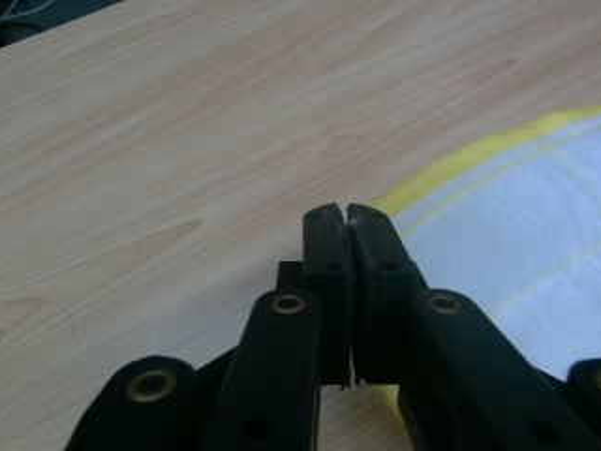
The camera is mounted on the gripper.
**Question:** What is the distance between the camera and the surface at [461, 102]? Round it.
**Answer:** I'd estimate 20 centimeters.

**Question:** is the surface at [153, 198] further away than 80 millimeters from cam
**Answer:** Yep.

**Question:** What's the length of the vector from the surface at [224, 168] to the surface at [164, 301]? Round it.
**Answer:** It's about 7 centimeters.

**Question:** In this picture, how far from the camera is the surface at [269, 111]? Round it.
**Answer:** Around 21 centimeters.

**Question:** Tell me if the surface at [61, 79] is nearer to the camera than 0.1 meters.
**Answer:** Nope.

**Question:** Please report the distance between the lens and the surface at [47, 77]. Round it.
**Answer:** Maybe 25 centimeters.

